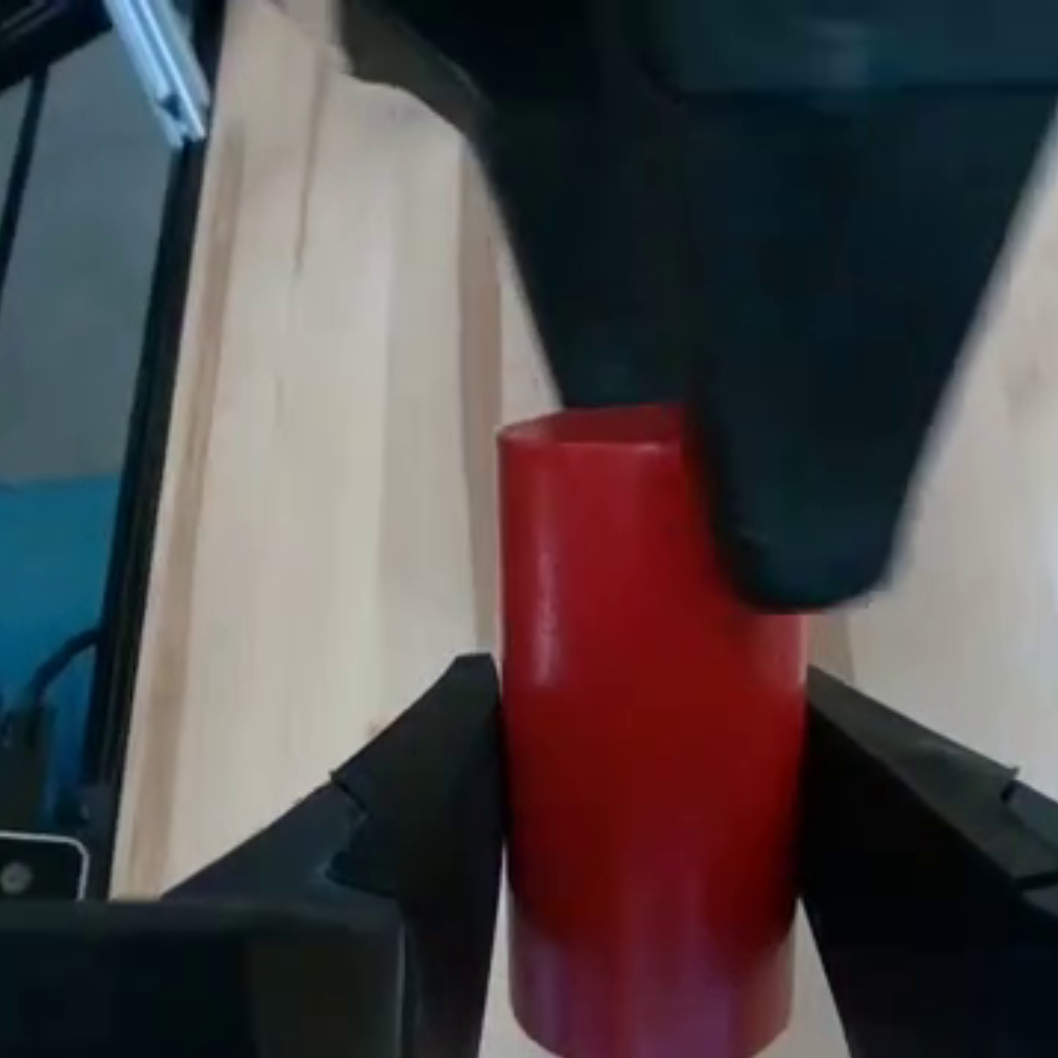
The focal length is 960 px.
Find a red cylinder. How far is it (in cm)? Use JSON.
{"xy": [651, 675], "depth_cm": 8.1}
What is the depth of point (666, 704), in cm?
8.1
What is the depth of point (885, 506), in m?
0.071
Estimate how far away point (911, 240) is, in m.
0.063
